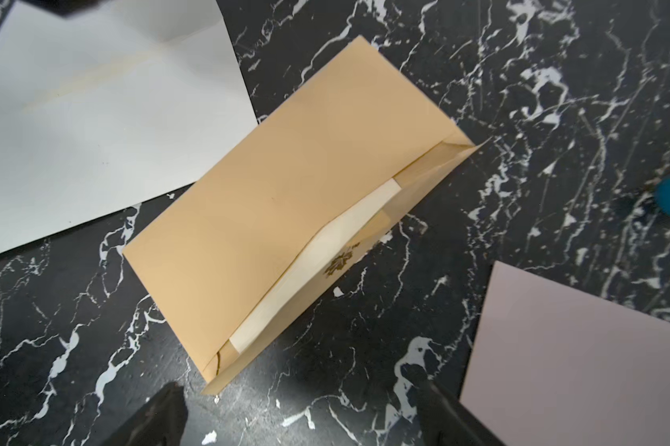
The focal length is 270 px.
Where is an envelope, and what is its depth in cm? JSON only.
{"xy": [262, 234], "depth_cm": 17.5}
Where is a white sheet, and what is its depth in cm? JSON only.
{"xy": [103, 105], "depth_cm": 20.0}
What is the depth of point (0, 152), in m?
0.200
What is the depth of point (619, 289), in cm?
15.6
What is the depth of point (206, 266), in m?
0.174
